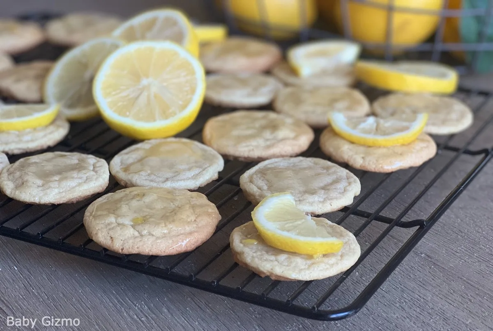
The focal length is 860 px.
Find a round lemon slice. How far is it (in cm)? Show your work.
Location: (150, 89)
Edges: (94, 97), (204, 82)
Size in pixels = √((204 - 94)² + (97 - 82)²) = 111 px
True size ≈ 6.8 cm
Depth = focal length × true size / size in pixels = 860 × 6.8 / 111 = 52.7 cm
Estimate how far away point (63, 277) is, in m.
0.43
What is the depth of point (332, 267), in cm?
40.2
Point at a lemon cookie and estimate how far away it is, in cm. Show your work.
Location: (150, 220)
Edges: (84, 222), (220, 218)
Size in pixels = √((220 - 84)² + (222 - 218)²) = 136 px
True size ≈ 6.8 cm
Depth = focal length × true size / size in pixels = 860 × 6.8 / 136 = 43.0 cm
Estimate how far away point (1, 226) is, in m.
0.43
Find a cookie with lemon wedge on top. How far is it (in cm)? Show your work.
Location: (291, 243)
Edges: (231, 232), (359, 254)
Size in pixels = √((359 - 231)² + (254 - 232)²) = 130 px
True size ≈ 6.2 cm
Depth = focal length × true size / size in pixels = 860 × 6.2 / 130 = 41.0 cm
